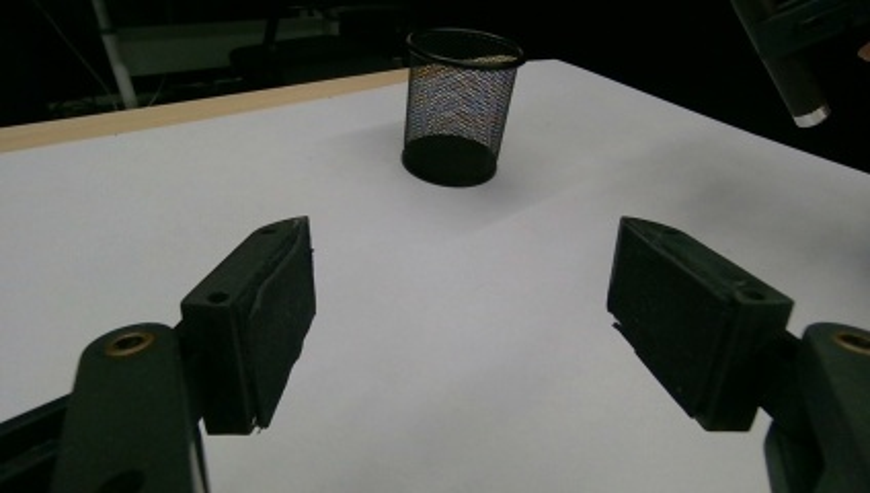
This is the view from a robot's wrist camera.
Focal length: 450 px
- 130 mm wide hole, the cup pass or not
(yes/no)
- yes
- What's the overall length of the cup, in mm?
- 127 mm
- Estimate how far from the lens the cup is. [mm]
- 324 mm
